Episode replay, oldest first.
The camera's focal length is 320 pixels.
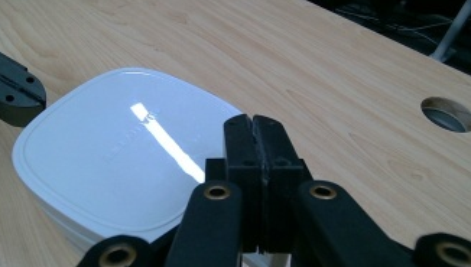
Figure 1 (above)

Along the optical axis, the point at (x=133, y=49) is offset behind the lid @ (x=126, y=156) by 25.8cm.
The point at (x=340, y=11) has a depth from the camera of 187.8cm.
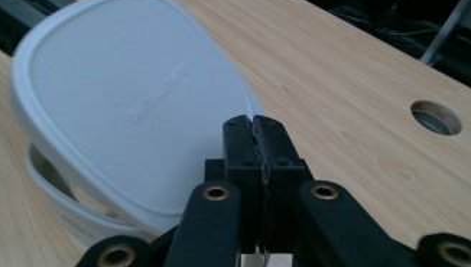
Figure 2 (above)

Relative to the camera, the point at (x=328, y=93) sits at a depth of 33.4cm.
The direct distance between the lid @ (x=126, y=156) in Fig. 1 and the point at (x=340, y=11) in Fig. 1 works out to 204.1cm.
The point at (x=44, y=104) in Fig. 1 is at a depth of 14.2cm.
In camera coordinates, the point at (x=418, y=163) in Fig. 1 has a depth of 27.3cm.
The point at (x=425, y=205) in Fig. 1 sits 24.5cm from the camera.
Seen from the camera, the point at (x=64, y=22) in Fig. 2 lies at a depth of 8.4cm.
